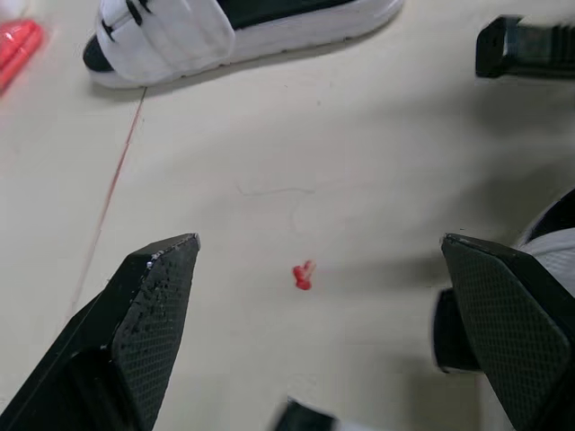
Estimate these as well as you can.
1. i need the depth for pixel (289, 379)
13.1 cm
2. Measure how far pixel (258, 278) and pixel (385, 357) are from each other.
6.1 cm
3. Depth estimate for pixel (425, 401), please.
11.2 cm
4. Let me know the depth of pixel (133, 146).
22.9 cm
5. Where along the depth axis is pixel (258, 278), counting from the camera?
15.6 cm
